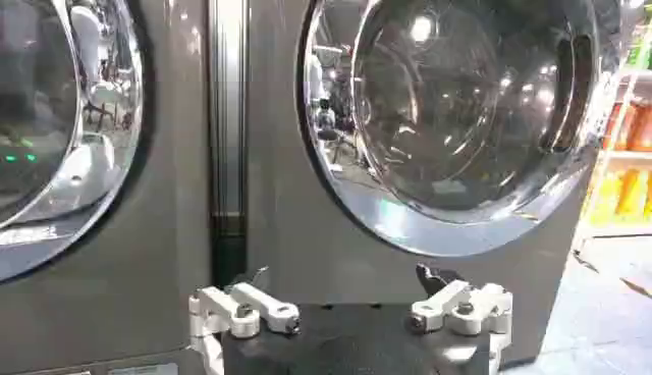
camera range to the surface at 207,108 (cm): 52.0
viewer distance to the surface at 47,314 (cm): 52.8
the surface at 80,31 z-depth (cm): 41.2
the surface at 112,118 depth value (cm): 45.6
